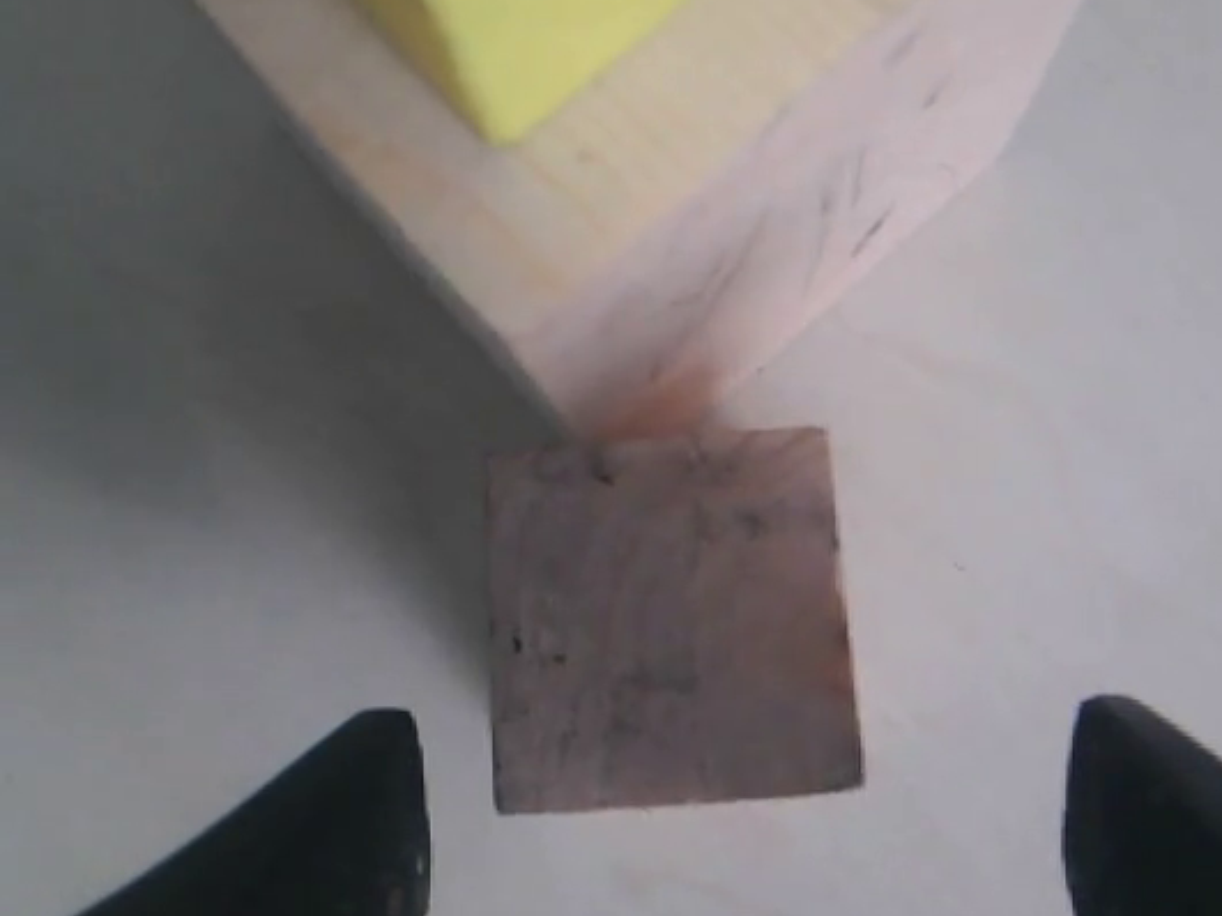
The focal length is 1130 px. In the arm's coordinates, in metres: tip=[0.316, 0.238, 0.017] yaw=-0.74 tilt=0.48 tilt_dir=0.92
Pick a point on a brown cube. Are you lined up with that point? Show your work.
Brown cube: at (673, 629)
Going straight down, the gripper lands at: (747, 789)
Error right in the picture ≈ -0.007 m
Error up in the picture ≈ 0.017 m
Picture right, in the arm's axes = (cos(yaw), sin(yaw)) = (cos(-0.74), sin(-0.74)) = (0.738, -0.674)
Picture up, in the arm's axes = (-sin(yaw), cos(yaw)) = (0.674, 0.738)
Move = error right · picture right + error up · picture up = -0.007 · (0.738, -0.674) + 0.017 · (0.674, 0.738) = (0.006, 0.017) m
Target = tip + move = (0.316, 0.238) + (0.006, 0.017) = (0.322, 0.255) m
Length of the move = √(0.006² + 0.017²) = 0.018 m
Lined up (within 0.02 m)? 0.018 < 0.02, so yes
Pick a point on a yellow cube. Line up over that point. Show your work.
Yellow cube: at (509, 37)
Going straight down, the gripper lands at: (747, 789)
Error right in the picture ≈ -0.017 m
Error up in the picture ≈ 0.057 m
Picture right, in the arm's axes = (cos(yaw), sin(yaw)) = (cos(-0.74), sin(-0.74)) = (0.738, -0.674)
Picture up, in the arm's axes = (-sin(yaw), cos(yaw)) = (0.674, 0.738)
Move = error right · picture right + error up · picture up = -0.017 · (0.738, -0.674) + 0.057 · (0.674, 0.738) = (0.026, 0.054) m
Target = tip + move = (0.316, 0.238) + (0.026, 0.054) = (0.342, 0.292) m
Length of the move = √(0.026² + 0.054²) = 0.060 m
Already lined up (within 0.02 m)? 0.060 ≥ 0.02, so no
